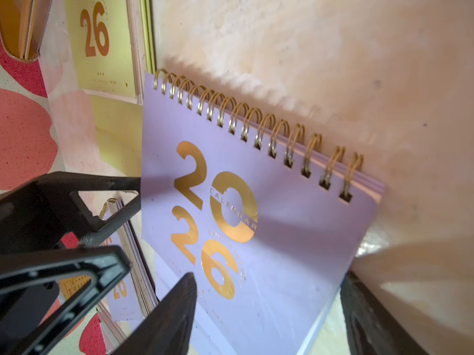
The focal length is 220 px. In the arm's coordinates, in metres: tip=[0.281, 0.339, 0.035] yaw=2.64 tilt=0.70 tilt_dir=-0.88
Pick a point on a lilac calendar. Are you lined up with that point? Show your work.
Lilac calendar: pixel (257, 227)
Spot straight below the gripper: (282, 272)
Offset right in the picture ≈ -0.015 m
Offset up in the picture ≈ 0.018 m
Picture right, in the arm's axes = (cos(yaw), sin(yaw)) = (cos(2.64), sin(2.64)) = (-0.877, 0.481)
Picture up, in the arm's axes = (-sin(yaw), cos(yaw)) = (-0.481, -0.877)
Move = offset right × picture right + offset up × picture up = -0.015 × (-0.877, 0.481) + 0.018 × (-0.481, -0.877) = (0.004, -0.023) m
Target = tip + move = (0.281, 0.339) + (0.004, -0.023) = (0.285, 0.316) m
Length of the move = √(0.004² + (-0.023)²) = 0.023 m
Lined up (within 0.02 m)? 0.023 ≥ 0.02, so no
